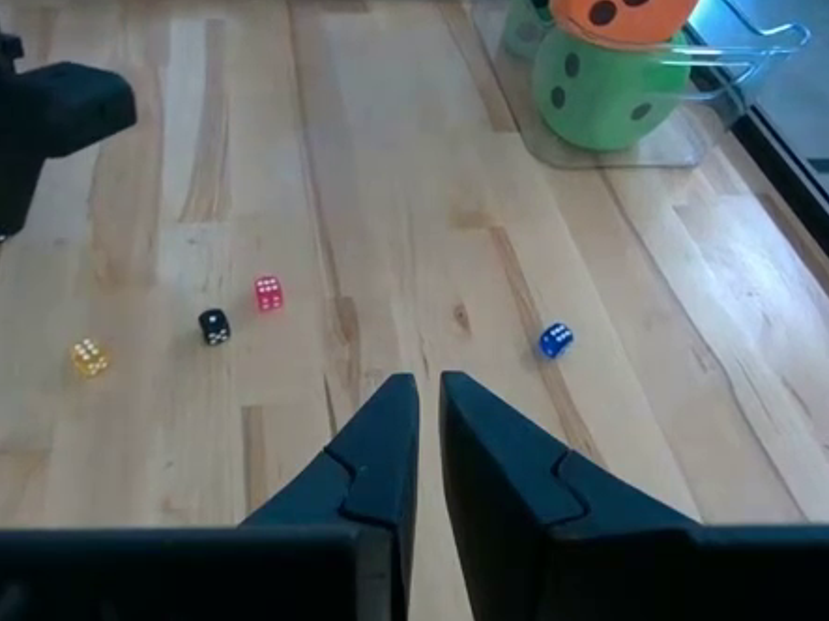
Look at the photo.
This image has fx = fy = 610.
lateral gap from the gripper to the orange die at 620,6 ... right by 133 millimeters
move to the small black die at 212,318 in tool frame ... left by 101 millimeters, down by 64 millimeters and forward by 203 millimeters
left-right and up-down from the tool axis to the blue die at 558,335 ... right by 87 millimeters and down by 80 millimeters
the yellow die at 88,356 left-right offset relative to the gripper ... left by 160 millimeters
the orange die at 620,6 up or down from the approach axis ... up
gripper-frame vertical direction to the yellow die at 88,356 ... down
